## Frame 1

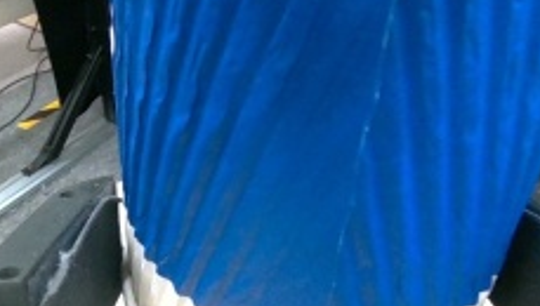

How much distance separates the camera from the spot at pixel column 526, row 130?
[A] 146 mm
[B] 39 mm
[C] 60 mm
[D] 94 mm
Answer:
[C]
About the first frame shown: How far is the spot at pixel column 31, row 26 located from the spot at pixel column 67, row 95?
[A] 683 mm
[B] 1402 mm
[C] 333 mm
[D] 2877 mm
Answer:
[A]
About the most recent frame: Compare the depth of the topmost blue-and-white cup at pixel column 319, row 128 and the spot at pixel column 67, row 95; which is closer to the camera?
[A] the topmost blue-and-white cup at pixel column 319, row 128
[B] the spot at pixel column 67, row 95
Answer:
[A]
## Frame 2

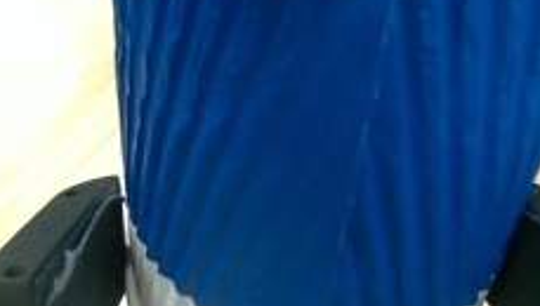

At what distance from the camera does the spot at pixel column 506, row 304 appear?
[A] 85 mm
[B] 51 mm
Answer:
[A]
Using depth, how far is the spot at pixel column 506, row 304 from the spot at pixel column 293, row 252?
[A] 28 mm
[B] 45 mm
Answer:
[B]
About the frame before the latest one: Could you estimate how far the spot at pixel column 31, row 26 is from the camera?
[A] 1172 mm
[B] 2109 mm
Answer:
[B]
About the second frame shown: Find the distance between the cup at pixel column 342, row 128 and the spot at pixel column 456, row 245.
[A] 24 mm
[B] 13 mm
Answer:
[A]
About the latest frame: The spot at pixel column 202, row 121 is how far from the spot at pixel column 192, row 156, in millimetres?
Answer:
5 mm
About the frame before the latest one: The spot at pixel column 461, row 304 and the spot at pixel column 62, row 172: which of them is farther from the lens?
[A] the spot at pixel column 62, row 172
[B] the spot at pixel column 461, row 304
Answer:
[A]
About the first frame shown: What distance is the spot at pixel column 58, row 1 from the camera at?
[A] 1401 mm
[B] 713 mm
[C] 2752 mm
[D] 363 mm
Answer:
[A]
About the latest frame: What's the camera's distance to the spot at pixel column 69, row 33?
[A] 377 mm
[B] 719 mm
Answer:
[A]
